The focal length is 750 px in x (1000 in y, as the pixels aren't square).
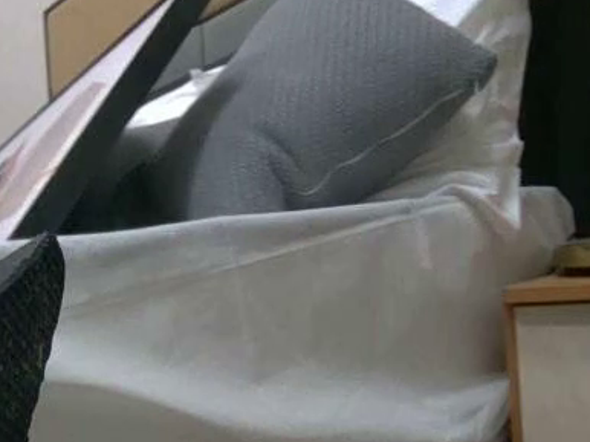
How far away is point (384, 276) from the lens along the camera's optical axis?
68.4 centimetres

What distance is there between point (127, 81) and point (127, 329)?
1.086 feet

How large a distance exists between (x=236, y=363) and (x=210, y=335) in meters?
0.027

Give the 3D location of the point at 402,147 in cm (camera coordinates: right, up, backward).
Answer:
(12.6, 6.4, -87.7)

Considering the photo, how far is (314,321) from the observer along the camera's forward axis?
0.630 m

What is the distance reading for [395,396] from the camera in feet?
2.183

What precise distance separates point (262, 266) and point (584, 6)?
0.694 meters

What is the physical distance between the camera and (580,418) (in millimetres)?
725

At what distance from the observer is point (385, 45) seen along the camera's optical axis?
0.881 metres

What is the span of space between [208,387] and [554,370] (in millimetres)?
376

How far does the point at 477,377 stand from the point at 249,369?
0.933ft

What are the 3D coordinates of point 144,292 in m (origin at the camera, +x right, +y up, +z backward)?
(-0.110, -0.040, -0.551)

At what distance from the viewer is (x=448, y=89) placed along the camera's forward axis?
87.8 cm

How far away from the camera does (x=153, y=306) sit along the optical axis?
55.3cm

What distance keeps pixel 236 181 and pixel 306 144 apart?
0.288ft

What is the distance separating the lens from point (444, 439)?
68.6 centimetres

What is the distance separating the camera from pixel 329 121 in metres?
0.851

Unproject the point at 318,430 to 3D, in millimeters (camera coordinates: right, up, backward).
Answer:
(19, -124, -589)
